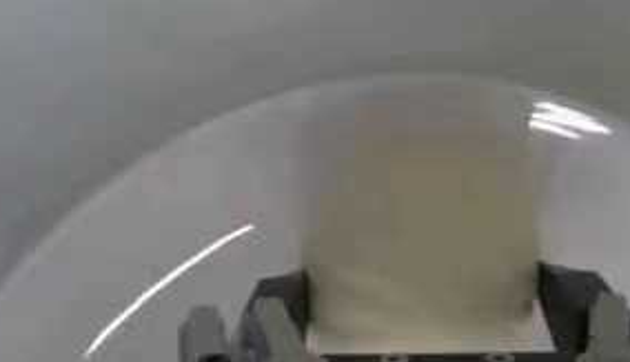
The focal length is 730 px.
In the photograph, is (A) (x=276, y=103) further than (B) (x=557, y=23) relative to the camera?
No

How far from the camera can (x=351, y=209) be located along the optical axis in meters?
0.231

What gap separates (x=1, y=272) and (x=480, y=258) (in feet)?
0.504

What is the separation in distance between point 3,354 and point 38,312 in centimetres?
1.5

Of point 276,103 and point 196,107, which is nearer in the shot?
point 276,103

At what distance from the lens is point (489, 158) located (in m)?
0.228

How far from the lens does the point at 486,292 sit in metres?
0.245

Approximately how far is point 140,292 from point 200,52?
7.8 centimetres

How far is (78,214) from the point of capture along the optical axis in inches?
8.73

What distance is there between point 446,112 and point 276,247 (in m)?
0.069

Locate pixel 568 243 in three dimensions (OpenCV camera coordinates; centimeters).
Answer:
(8.5, 2.1, 23.9)

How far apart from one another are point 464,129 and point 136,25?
112 mm

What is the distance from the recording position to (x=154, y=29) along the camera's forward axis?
24.3 centimetres

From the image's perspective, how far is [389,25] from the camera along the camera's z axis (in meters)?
0.244

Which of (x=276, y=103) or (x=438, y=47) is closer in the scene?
(x=276, y=103)

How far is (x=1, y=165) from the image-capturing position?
24.6cm

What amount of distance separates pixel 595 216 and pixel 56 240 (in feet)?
0.550

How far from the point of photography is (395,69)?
0.806ft

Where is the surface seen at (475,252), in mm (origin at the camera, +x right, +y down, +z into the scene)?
(52, 23, 233)

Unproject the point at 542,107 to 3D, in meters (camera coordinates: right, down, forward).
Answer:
(0.071, -0.023, 0.222)

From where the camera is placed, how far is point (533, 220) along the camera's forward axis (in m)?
0.236
